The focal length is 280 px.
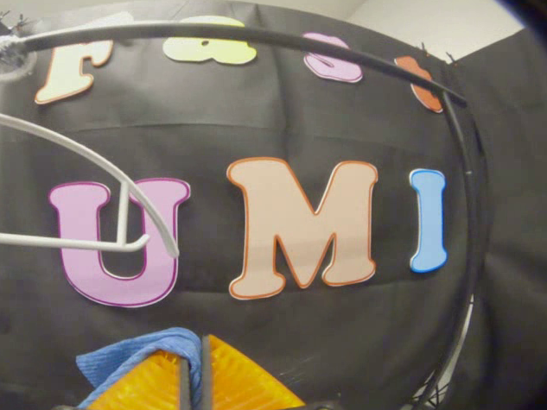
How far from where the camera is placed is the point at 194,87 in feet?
1.84

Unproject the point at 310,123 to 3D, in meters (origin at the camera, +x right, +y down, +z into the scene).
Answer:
(0.097, -0.217, 0.629)

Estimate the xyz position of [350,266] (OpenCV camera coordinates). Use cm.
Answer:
(17.9, 14.9, 59.3)

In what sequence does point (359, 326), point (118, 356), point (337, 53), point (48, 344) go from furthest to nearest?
1. point (359, 326)
2. point (48, 344)
3. point (337, 53)
4. point (118, 356)

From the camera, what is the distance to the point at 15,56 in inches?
4.53

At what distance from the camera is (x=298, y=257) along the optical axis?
548 mm

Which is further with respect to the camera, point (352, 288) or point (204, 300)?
point (352, 288)

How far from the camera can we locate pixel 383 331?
60.4 centimetres

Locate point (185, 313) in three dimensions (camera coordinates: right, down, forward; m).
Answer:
(-0.157, 0.235, 0.464)

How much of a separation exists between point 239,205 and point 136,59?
19.28 inches

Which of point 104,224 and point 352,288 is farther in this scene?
point 352,288

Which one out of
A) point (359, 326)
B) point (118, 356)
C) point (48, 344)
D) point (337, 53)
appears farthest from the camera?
point (359, 326)

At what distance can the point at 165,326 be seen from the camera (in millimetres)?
448

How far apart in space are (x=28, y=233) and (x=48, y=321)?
0.22 m

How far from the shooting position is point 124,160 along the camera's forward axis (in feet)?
1.58

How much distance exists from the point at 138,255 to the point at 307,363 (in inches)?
17.82

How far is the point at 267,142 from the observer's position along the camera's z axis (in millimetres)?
575

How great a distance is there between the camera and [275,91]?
62.4 cm

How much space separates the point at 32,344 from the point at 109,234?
0.36 meters

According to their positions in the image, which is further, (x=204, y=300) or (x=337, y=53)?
(x=204, y=300)

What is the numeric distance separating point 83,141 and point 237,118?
33.6 cm

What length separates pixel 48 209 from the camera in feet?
1.39

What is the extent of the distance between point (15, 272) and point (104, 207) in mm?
267
